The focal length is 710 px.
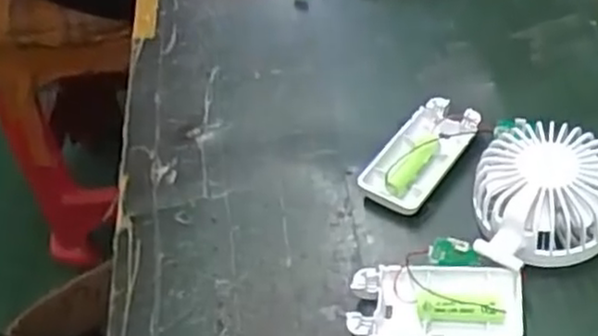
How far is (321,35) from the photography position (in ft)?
1.960

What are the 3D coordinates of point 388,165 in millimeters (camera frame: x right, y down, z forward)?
(59, -2, 463)

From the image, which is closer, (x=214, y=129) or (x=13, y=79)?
(x=214, y=129)

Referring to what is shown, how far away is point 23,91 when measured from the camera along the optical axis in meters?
1.058

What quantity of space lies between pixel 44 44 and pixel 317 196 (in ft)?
2.160

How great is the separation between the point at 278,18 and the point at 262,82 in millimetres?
92

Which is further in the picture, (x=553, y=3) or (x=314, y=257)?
(x=553, y=3)

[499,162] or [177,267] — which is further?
[177,267]

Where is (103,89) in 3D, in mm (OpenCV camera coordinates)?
(-375, -156, 1471)

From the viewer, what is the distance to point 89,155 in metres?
1.423

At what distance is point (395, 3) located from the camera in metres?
0.601

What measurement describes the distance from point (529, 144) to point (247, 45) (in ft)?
0.885

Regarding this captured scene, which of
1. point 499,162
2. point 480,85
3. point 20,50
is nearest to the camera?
point 499,162

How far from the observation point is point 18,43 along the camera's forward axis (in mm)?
1007

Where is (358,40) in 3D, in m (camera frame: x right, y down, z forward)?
(0.049, -0.106, 0.580)

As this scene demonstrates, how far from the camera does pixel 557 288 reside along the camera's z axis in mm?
393

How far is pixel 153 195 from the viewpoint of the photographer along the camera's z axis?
0.491 m

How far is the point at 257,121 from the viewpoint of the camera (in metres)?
0.528

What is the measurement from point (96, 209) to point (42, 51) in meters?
0.326

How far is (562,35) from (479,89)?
9.3cm

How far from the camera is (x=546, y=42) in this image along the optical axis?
536 millimetres

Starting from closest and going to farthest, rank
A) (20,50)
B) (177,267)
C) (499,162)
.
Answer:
(499,162) → (177,267) → (20,50)

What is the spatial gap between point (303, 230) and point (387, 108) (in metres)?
0.113
